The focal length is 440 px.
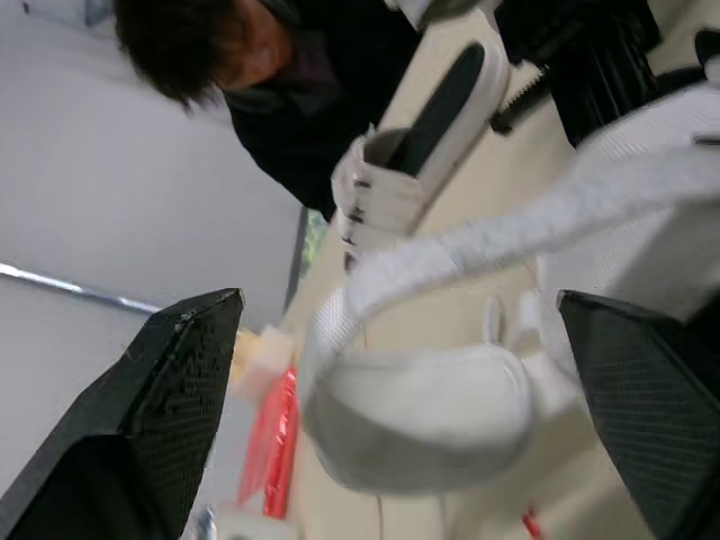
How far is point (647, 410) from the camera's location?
0.231ft

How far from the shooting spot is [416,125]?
443 millimetres

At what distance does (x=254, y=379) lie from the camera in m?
0.69

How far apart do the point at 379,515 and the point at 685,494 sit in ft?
0.85

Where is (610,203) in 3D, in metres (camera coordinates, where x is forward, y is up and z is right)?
(0.082, 0.013, 0.046)

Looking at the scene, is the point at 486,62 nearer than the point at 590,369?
No

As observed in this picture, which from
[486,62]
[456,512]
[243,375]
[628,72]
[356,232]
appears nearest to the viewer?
[628,72]

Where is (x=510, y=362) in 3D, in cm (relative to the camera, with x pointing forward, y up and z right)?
(14.7, -3.0, 4.9)

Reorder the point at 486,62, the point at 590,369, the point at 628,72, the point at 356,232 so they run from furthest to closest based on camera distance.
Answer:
the point at 356,232 → the point at 486,62 → the point at 628,72 → the point at 590,369

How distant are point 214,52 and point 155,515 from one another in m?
0.84

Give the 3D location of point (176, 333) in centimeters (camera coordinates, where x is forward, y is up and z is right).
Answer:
(6.9, -1.0, -2.9)

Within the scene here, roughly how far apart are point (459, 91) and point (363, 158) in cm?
10.6

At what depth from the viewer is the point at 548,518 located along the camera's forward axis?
160 millimetres

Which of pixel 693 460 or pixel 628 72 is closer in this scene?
pixel 693 460

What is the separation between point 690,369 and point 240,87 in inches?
34.88

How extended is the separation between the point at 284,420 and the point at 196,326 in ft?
1.76

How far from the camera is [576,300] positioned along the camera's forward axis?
0.303ft

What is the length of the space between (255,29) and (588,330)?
0.85m

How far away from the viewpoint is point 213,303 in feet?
0.27

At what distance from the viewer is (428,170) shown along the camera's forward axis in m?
0.40

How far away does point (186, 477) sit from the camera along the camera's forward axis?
70 mm

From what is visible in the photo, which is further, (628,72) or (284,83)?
(284,83)

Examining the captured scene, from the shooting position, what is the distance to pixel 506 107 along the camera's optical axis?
7.80 inches
